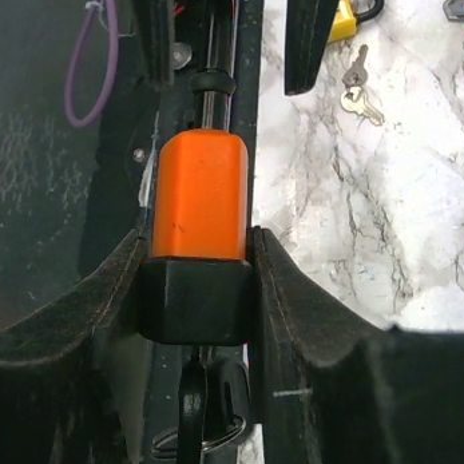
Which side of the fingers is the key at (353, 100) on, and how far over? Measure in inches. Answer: right 4.2
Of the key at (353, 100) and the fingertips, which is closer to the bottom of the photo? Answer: the fingertips
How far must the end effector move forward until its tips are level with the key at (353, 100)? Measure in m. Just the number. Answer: 0.231
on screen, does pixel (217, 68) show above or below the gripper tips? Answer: above
